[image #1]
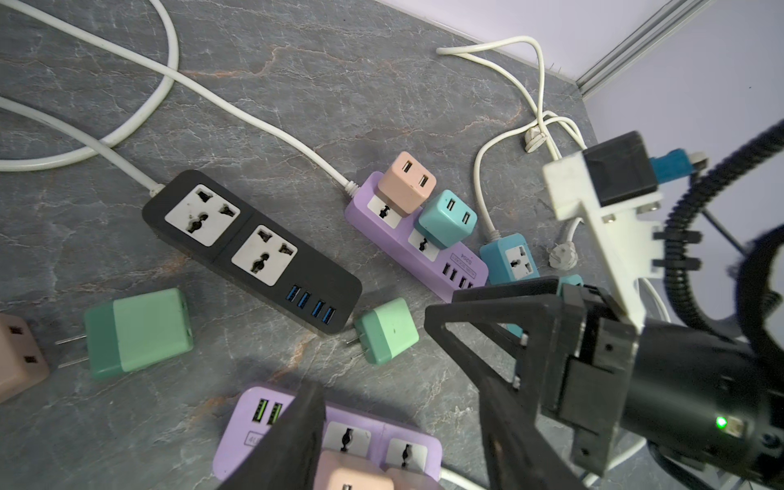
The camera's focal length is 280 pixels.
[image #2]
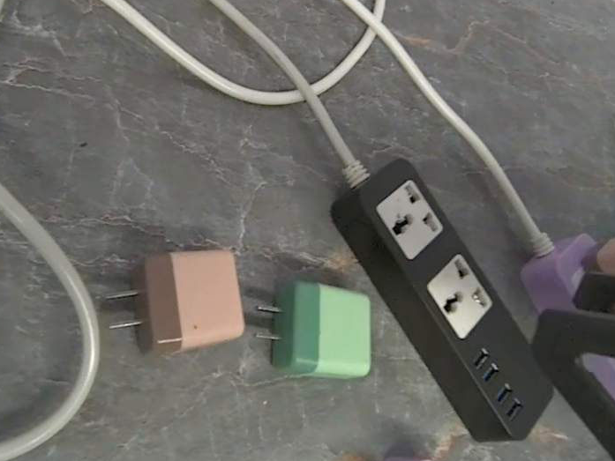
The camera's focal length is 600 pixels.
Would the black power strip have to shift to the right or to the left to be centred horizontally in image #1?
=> right
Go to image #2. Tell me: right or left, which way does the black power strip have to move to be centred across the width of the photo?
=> left
